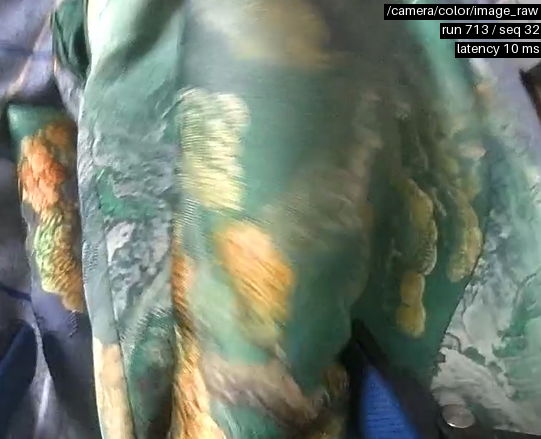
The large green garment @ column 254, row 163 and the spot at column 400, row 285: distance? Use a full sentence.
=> Taking depth into account, the large green garment @ column 254, row 163 and the spot at column 400, row 285 are 6.6 centimetres apart.
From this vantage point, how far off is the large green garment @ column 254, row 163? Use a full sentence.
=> The picture puts the large green garment @ column 254, row 163 at a depth of 7.9 centimetres.
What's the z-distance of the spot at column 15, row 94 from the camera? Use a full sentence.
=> From the viewpoint of this photo, the spot at column 15, row 94 is 12.7 centimetres away.
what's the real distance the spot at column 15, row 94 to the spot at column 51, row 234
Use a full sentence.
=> The distance from the spot at column 15, row 94 to the spot at column 51, row 234 is 5.9 centimetres.
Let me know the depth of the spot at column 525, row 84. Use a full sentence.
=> The depth of the spot at column 525, row 84 is 196.5 centimetres.
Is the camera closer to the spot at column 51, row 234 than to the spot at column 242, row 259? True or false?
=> False
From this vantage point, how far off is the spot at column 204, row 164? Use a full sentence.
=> From where the picture was taken, the spot at column 204, row 164 is about 8.0 centimetres away.
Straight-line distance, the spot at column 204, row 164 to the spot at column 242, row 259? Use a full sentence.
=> Measured point to point, the spot at column 204, row 164 and the spot at column 242, row 259 are 1.9 centimetres apart.
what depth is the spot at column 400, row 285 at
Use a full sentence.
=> The distance between the lens and the spot at column 400, row 285 is 12.2 centimetres.
